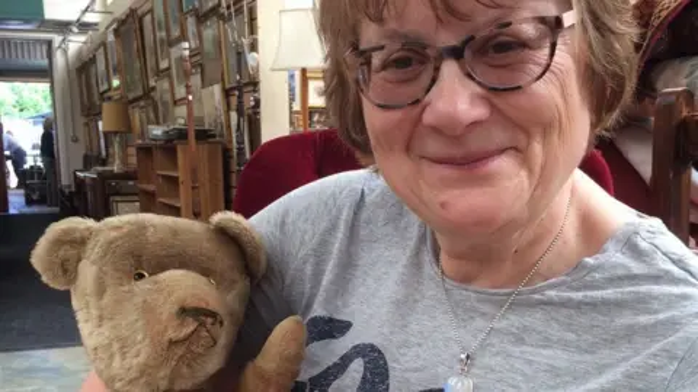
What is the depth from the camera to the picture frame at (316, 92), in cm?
304.8
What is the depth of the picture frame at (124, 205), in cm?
566.4
